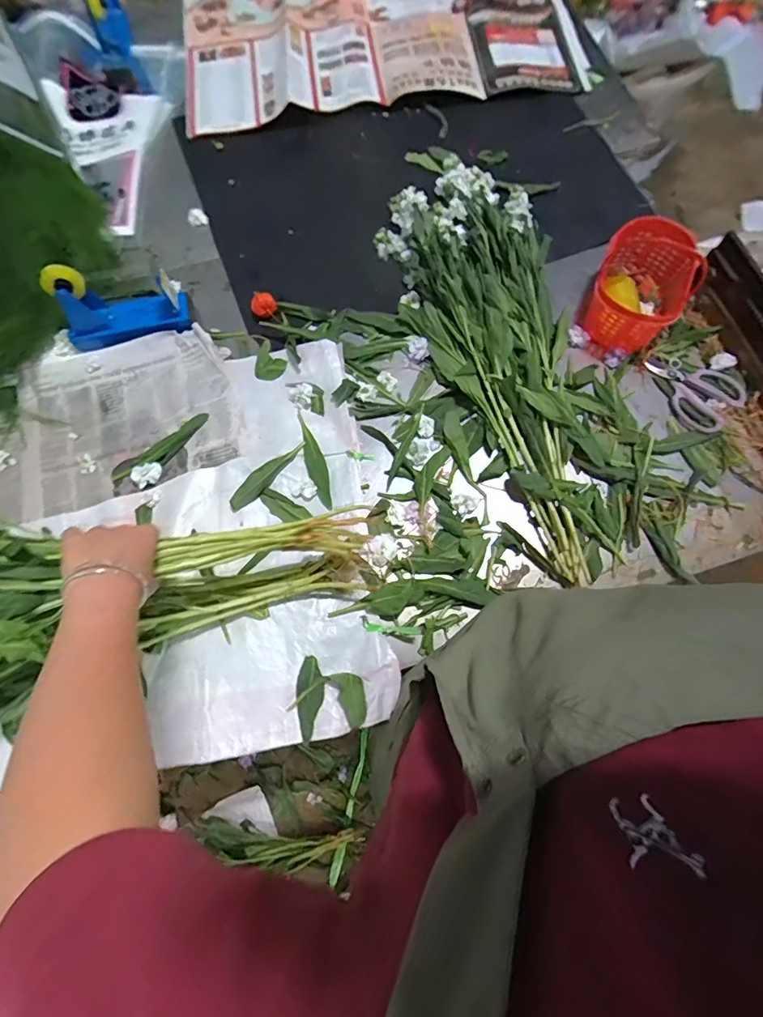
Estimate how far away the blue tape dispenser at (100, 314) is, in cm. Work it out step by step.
Opposite edges: (65, 319), (187, 294)
True size ≈ 19.9 cm
Apparent size = √((187 − 65)² + (319 − 294)²) = 125 px
Focal length ≈ 460 px
Distance from the camera = focal length × true size ÷ apparent size = 460 × 19.9 ÷ 125 = 73.2 cm
